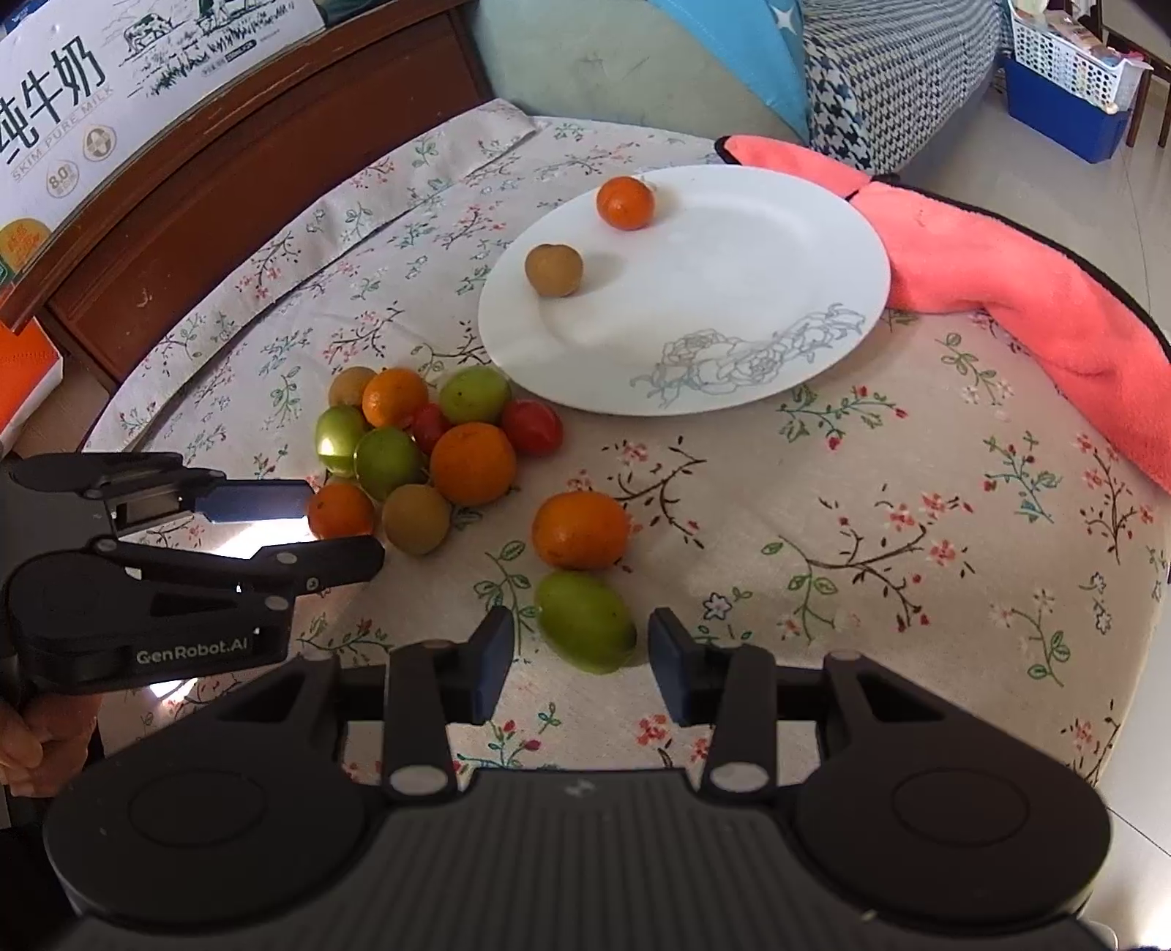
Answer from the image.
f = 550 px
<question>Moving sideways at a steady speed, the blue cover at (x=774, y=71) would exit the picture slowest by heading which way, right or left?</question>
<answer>left</answer>
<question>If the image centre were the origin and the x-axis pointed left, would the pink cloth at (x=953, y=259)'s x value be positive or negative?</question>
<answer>negative</answer>
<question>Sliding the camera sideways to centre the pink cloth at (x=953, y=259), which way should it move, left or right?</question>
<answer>right</answer>
